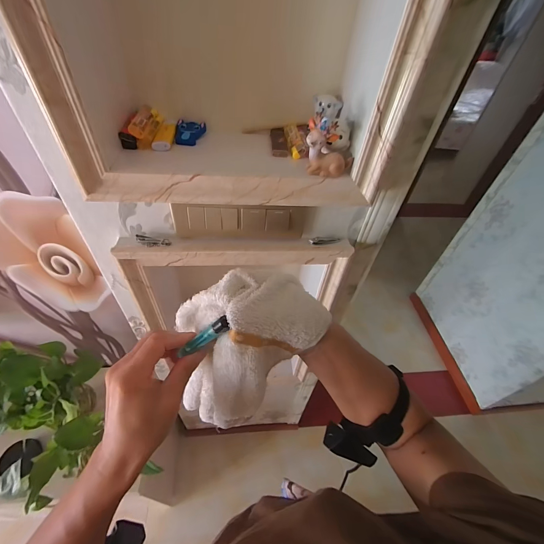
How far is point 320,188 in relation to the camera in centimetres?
36.6

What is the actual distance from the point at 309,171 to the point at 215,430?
3.865 ft

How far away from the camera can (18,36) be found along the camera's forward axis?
0.757 feet

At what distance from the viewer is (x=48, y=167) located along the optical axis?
34.7cm

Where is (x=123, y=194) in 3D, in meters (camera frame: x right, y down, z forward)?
(-0.186, -0.096, 0.345)

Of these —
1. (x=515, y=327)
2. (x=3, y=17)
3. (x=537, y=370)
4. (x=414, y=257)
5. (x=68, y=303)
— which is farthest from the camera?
(x=414, y=257)

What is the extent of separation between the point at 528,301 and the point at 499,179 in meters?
0.53

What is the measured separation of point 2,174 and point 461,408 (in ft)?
6.20

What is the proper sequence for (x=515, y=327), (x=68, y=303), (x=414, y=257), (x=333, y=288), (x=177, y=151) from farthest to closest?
1. (x=414, y=257)
2. (x=515, y=327)
3. (x=68, y=303)
4. (x=333, y=288)
5. (x=177, y=151)

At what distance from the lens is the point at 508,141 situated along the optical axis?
206.3 cm

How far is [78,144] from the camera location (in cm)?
29.9

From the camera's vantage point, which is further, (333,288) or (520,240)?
(520,240)

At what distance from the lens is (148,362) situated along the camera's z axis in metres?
0.24

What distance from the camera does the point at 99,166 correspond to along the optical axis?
0.32m

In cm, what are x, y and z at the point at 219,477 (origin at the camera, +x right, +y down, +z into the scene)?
(-21.2, 82.7, 111.5)

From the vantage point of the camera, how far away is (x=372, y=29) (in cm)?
31.0

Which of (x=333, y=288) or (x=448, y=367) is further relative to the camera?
(x=448, y=367)

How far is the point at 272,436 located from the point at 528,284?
122.3cm

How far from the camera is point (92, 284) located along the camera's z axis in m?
0.66

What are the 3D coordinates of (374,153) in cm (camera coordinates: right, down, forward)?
(12.4, -14.3, 33.6)

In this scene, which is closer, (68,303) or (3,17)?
(3,17)

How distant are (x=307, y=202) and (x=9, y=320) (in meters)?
0.86

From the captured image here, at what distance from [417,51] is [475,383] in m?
1.55
